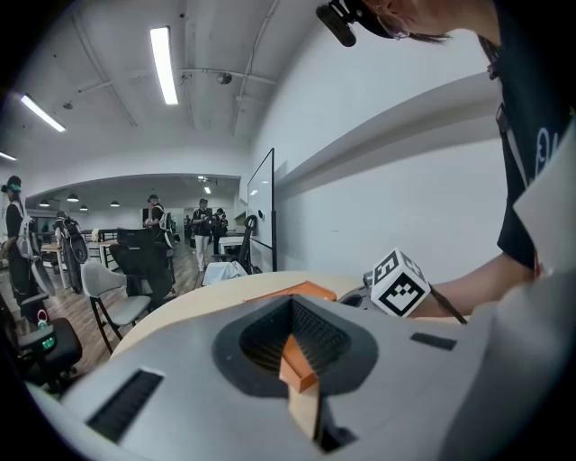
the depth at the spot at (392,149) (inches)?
From the viewpoint of this photo, the spot at (392,149) is 19.8 inches away.

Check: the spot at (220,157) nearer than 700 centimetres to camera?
yep

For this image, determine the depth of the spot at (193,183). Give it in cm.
The camera sees the spot at (193,183) at a depth of 413.7 centimetres.

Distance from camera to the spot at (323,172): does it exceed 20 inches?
yep

